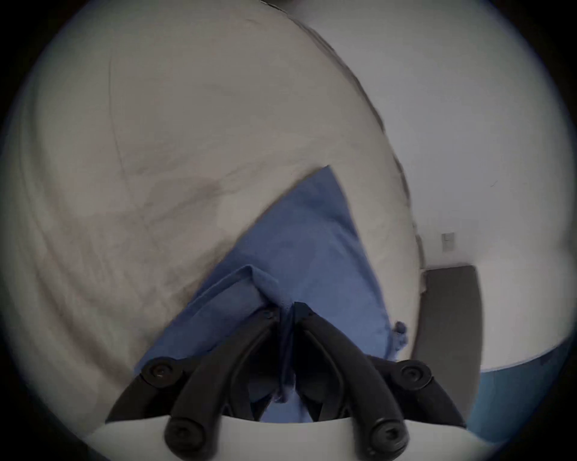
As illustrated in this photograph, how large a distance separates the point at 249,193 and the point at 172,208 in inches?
2.68

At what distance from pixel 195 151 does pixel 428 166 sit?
1.194m

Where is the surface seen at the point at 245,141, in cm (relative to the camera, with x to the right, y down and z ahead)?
(-4.3, -9.0, 15.3)

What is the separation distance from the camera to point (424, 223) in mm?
980

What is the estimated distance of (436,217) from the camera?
0.898 metres

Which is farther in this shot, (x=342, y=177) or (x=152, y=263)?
(x=342, y=177)

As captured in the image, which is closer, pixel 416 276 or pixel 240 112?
pixel 240 112

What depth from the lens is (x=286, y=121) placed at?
0.669 ft

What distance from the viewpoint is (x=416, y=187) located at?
896mm

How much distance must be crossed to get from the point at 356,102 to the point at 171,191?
77.5 cm

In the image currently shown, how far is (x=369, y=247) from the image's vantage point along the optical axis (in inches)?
12.07

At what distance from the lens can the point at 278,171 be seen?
176 millimetres

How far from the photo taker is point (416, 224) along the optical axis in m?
1.006

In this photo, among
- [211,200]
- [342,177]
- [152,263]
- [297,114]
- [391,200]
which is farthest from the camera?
[391,200]

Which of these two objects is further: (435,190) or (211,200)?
(435,190)

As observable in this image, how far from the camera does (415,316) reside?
26.11 inches

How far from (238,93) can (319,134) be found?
0.492ft

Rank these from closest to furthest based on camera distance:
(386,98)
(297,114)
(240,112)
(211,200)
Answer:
(211,200), (240,112), (297,114), (386,98)

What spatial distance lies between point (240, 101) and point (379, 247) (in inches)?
14.65

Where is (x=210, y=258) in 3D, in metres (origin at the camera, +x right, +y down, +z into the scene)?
(-0.056, 0.020, 0.114)

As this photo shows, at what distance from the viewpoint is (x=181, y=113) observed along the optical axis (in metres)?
0.108

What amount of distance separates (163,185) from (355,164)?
359 millimetres

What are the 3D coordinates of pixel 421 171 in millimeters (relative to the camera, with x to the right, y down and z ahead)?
(832, -377, 825)
